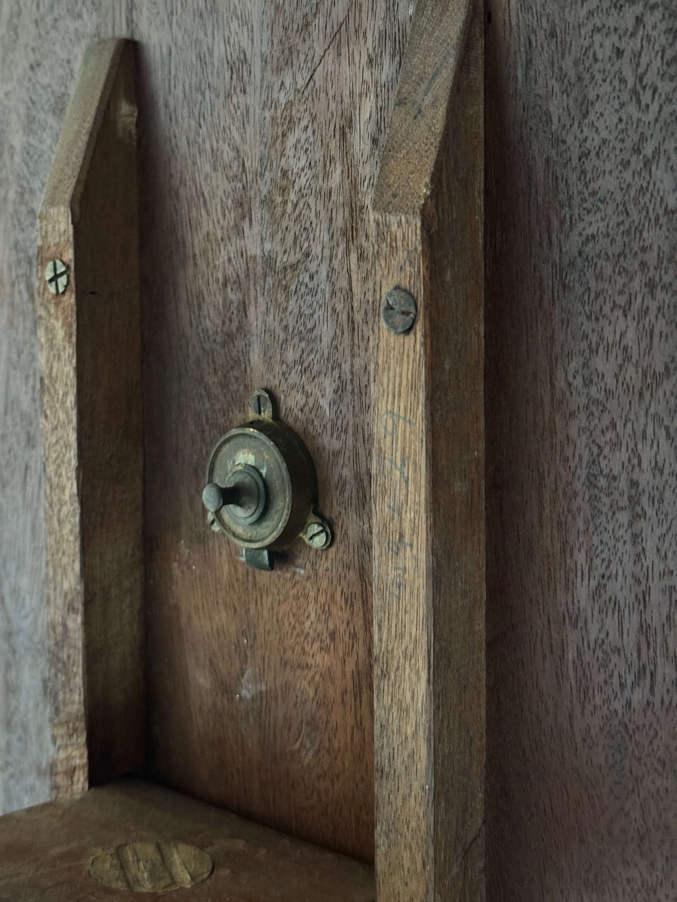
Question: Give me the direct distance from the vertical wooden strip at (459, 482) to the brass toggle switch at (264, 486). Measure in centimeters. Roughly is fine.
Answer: 6 cm.

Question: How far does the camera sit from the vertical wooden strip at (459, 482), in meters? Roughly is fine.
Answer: 0.29 m.

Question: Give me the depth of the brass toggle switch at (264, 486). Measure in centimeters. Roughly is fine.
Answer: 33 cm.

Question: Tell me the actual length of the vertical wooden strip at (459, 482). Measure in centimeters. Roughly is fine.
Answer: 17 cm.

